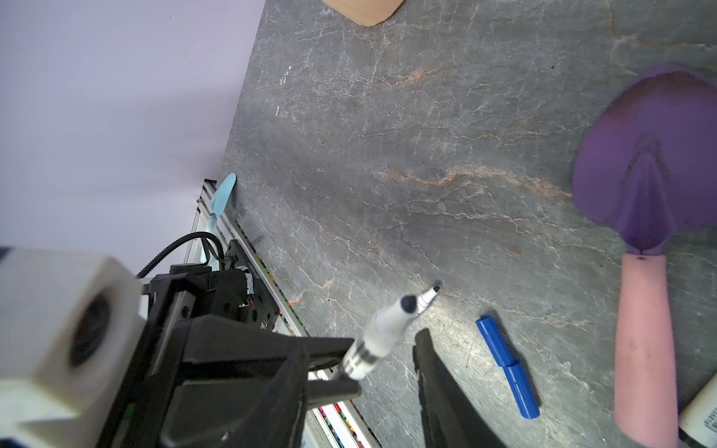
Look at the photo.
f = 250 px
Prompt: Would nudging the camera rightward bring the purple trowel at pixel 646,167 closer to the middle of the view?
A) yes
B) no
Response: A

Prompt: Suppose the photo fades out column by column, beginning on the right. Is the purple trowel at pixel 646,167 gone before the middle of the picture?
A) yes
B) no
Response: A

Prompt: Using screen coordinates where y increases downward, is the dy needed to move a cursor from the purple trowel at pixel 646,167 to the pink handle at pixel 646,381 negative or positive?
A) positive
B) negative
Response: A

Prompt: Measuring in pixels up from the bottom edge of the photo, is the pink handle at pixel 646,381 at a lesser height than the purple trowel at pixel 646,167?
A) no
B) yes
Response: B

